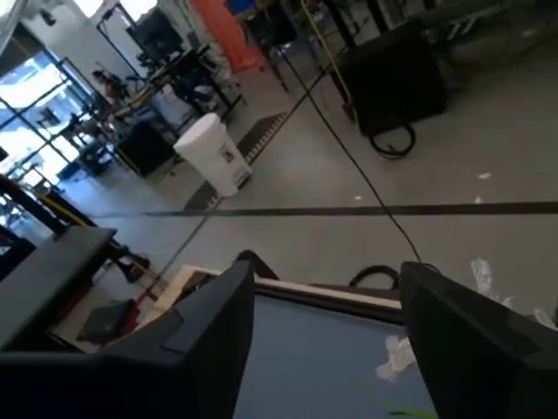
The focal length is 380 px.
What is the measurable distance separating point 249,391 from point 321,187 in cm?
202.2

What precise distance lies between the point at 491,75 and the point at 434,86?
455mm

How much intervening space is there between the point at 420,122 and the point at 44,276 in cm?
222.5

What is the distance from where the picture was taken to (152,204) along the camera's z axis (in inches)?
167.78

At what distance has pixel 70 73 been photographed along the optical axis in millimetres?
5066

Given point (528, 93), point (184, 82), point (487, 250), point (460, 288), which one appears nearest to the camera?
point (460, 288)

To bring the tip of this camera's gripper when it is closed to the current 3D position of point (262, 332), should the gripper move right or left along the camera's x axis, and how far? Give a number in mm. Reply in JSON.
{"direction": "left", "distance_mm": 46}

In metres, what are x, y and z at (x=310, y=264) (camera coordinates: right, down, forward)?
(0.177, 0.304, 2.077)

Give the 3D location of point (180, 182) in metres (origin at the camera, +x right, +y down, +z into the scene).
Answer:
(-1.097, -0.305, 4.299)

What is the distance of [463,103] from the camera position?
2.357 metres

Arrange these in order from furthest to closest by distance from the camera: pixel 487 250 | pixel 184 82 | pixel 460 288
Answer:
pixel 184 82 → pixel 487 250 → pixel 460 288

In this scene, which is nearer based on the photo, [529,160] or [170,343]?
[170,343]

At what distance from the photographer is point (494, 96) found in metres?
2.224

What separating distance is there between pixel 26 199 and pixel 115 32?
15.286ft

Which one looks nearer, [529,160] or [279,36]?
[529,160]

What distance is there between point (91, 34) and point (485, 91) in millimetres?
5069

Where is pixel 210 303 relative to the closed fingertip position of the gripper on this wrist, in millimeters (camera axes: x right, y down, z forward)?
(-29, 0, -31)

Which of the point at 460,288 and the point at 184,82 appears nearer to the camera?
the point at 460,288

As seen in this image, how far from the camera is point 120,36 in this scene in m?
5.269

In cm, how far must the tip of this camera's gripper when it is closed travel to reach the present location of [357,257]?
185.6

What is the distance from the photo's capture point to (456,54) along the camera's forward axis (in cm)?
264.5

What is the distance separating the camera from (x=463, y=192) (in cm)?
181.7

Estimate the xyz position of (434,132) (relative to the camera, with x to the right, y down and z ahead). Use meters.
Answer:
(0.965, -0.480, 2.311)

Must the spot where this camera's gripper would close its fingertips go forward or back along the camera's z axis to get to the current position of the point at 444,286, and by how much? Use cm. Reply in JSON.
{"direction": "back", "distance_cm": 2.4}

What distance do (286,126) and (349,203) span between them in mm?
1698

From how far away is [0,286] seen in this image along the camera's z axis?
1420mm

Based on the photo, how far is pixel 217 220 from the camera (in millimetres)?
3105
